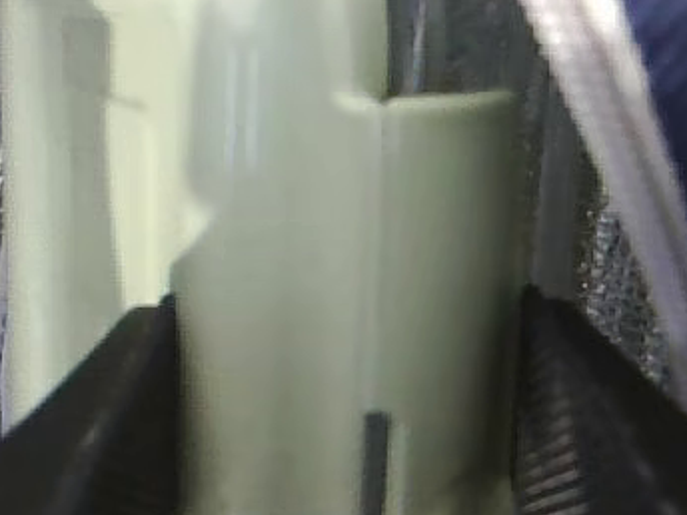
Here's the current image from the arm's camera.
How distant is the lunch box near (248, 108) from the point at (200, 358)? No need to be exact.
About 29 millimeters
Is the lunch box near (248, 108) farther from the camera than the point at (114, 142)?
No
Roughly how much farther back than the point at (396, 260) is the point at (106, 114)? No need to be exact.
About 23 millimeters
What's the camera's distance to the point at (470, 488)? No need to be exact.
About 110 millimeters
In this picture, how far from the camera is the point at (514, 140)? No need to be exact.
About 105 millimeters
